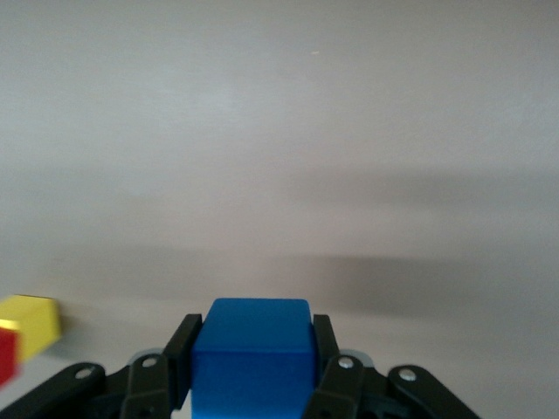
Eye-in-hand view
nearer of the spot at [97, 175] and the blue block at [254, 349]: the blue block at [254, 349]
true distance the blue block at [254, 349] to the spot at [429, 206]: 220 mm
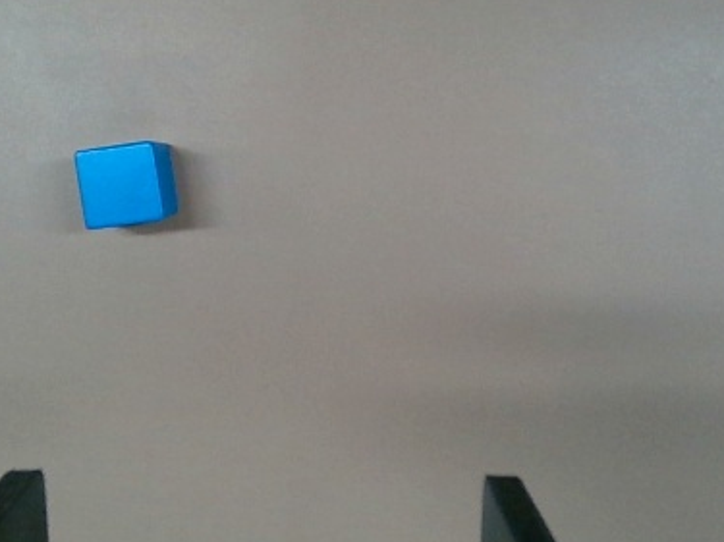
true distance the spot at [224, 68] to the blue block at [122, 182]: 104 mm
